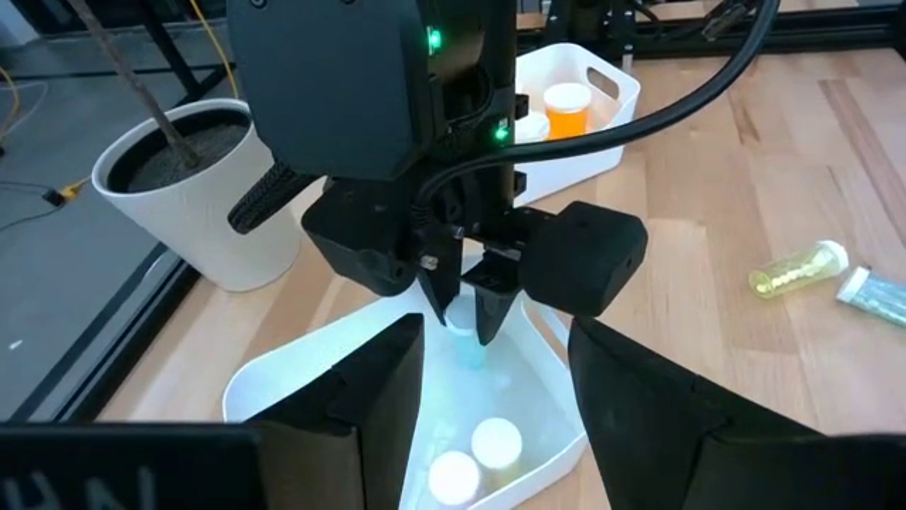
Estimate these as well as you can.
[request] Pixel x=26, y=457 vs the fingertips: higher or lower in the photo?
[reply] Pixel x=26, y=457 is lower in the photo.
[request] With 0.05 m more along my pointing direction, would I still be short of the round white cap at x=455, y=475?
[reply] yes
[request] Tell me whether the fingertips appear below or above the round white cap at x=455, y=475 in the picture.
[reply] The fingertips appear above the round white cap at x=455, y=475 in the picture.
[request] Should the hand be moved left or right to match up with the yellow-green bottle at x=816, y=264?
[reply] For the yellow-green bottle at x=816, y=264, it's right.
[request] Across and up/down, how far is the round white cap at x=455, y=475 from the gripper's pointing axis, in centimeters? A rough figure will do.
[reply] The sideways and vertical offset from the gripper's axis to the round white cap at x=455, y=475 is 1 cm to the left and 13 cm down.
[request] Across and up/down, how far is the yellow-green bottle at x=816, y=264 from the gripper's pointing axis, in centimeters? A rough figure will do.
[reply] The gripper should go 26 cm to the right and 6 cm down.
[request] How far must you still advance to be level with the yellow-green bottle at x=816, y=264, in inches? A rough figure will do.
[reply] 9 in in the pointing direction.
